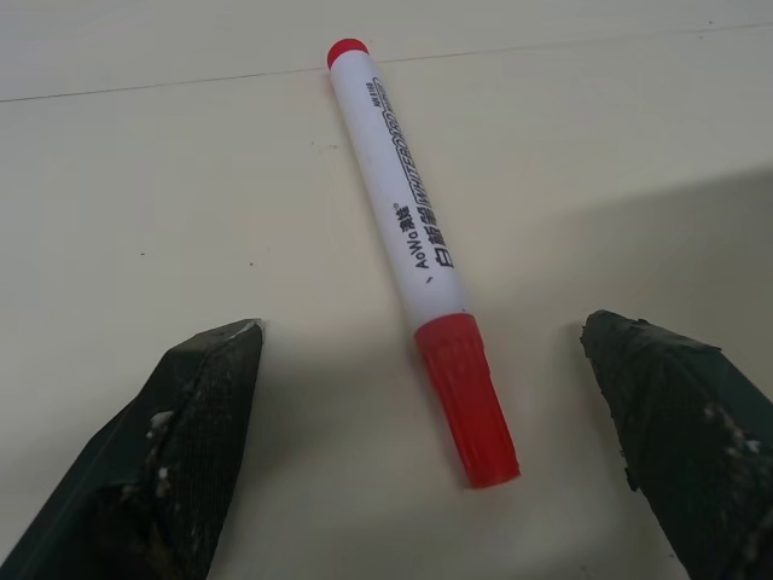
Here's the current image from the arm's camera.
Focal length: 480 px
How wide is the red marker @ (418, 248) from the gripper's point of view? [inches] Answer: 0.5 inches.
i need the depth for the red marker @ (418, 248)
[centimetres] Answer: 10.6 centimetres.
